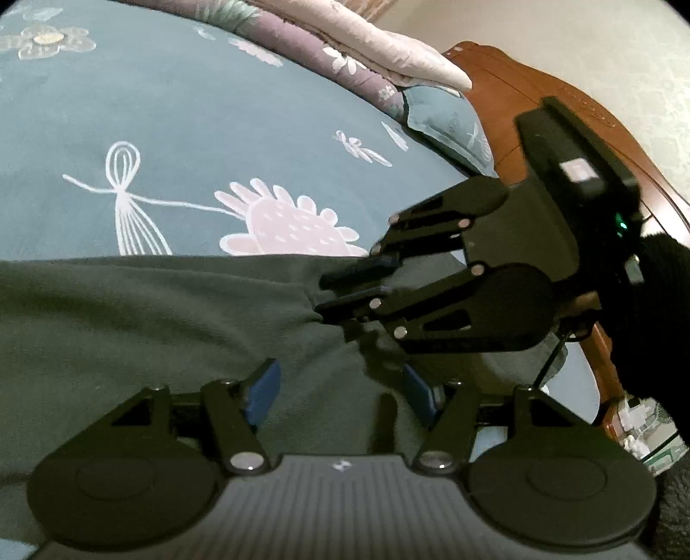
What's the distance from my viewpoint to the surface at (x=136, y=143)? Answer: 19.6cm
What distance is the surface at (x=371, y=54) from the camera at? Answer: 76.8cm
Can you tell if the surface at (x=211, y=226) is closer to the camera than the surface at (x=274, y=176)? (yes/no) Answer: Yes
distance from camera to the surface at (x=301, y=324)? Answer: 18.2cm
